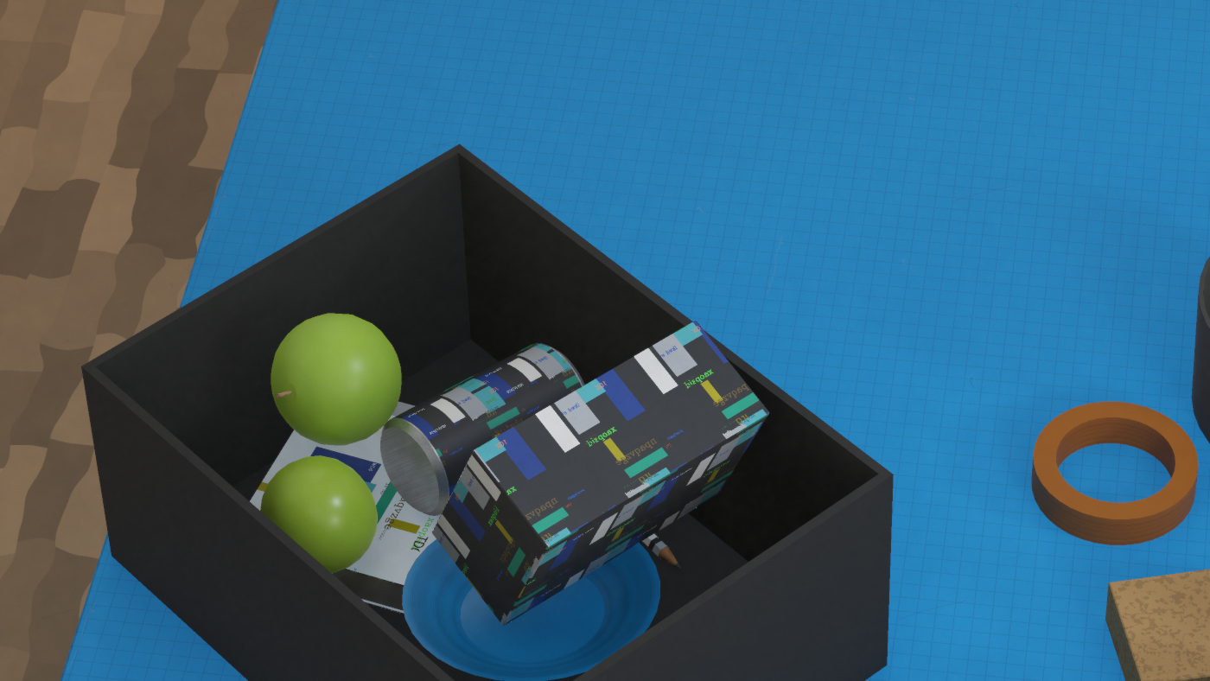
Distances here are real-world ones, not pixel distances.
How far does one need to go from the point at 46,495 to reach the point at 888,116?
3.437 ft

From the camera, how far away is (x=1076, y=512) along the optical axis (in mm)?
2620

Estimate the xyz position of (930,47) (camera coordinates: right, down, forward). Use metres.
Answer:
(0.234, -0.210, 2.982)

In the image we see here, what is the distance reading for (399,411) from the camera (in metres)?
2.625

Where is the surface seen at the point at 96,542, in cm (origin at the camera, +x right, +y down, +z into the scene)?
(-44.3, 17.6, 361.6)

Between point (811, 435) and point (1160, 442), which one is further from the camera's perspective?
point (1160, 442)

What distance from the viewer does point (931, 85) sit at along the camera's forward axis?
9.685 feet

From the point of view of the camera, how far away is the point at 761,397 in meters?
2.508

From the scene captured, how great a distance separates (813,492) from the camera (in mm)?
2515

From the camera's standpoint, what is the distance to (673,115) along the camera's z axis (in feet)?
9.634

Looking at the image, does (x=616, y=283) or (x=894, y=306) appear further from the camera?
(x=894, y=306)

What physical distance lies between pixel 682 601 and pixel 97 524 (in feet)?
3.749

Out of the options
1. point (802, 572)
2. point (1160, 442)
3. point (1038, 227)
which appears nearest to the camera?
point (802, 572)

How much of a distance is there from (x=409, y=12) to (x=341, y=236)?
0.440 metres

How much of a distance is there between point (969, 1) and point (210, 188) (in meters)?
1.129

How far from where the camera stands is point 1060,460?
2679mm

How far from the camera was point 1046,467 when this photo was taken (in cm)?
264.6
